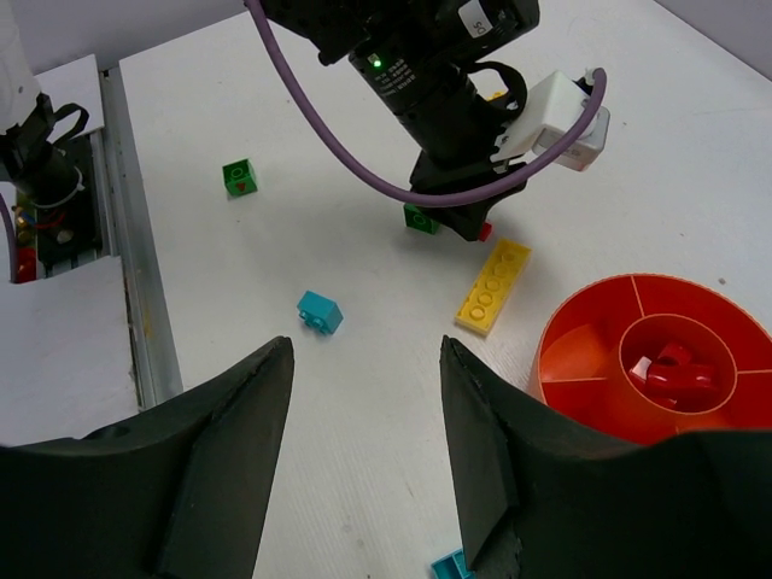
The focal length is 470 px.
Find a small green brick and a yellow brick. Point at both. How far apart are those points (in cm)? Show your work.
Small green brick: pixel (416, 220), depth: about 47.4 cm
Yellow brick: pixel (478, 314), depth: about 42.3 cm
Difference in the image plane: about 10.6 cm
Depth difference = 47.4 - 42.3 = 5.1 cm
Total distance = sqrt(difference in the image plane^2 + depth difference^2) = sqrt(10.6^2 + 5.1^2) = 11.8 cm
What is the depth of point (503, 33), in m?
0.276
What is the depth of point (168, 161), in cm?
59.4
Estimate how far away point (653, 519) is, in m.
0.039
